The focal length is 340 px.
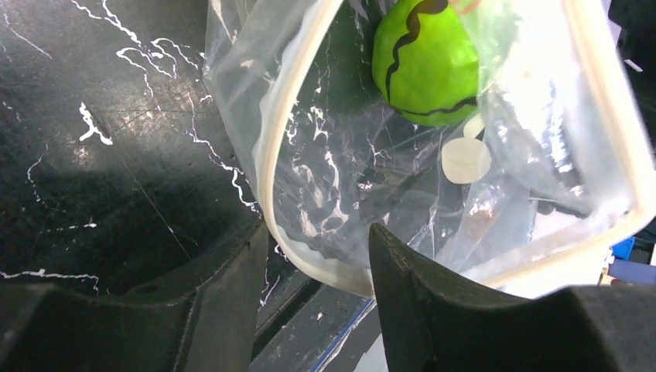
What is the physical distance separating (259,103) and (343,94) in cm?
6.3

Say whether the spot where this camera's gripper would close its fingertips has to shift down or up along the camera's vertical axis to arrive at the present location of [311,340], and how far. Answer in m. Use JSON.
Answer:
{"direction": "down", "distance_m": 0.097}

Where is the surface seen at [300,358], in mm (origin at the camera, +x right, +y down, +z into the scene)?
(-16, 125, 247)

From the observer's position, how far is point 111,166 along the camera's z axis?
4.85 inches

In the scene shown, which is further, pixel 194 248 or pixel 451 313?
pixel 194 248

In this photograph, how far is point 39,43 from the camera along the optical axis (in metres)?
0.101

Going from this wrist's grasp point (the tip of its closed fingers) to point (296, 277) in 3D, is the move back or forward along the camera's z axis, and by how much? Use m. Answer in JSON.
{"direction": "forward", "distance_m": 0.071}

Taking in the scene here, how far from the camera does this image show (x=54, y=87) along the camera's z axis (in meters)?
0.106

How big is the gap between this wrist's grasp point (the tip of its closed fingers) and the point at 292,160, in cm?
5.4

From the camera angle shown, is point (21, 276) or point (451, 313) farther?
point (21, 276)

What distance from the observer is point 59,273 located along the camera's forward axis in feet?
0.394

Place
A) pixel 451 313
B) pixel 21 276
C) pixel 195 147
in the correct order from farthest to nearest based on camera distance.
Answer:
1. pixel 195 147
2. pixel 21 276
3. pixel 451 313

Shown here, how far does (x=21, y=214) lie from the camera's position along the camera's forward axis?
0.354 ft

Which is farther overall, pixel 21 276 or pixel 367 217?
pixel 367 217

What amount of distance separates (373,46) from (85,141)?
16.9 centimetres

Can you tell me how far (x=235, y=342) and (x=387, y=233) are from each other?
6.5 cm

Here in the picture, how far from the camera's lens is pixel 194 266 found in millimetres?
94

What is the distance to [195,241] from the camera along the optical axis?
157 mm

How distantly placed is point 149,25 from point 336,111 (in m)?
0.112

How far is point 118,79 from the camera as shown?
118 millimetres

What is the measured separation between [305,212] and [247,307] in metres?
0.101

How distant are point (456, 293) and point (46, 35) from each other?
0.137m

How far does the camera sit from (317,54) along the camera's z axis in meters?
0.183

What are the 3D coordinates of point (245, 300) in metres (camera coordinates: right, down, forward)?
(-0.025, 0.036, 0.108)

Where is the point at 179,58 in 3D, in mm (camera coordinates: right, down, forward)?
(-56, -52, 131)

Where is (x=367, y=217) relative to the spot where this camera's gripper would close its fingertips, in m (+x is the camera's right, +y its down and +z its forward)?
(0.037, 0.004, 0.110)

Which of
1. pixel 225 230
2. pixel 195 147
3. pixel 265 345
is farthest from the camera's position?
pixel 265 345
